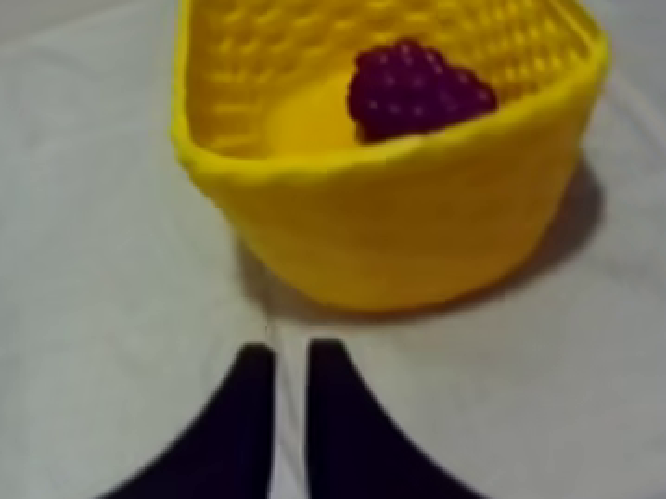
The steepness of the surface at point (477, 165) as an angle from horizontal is 83 degrees.
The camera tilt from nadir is 43 degrees.
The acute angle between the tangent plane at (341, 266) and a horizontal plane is 81 degrees.
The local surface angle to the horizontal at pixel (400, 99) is 31 degrees.
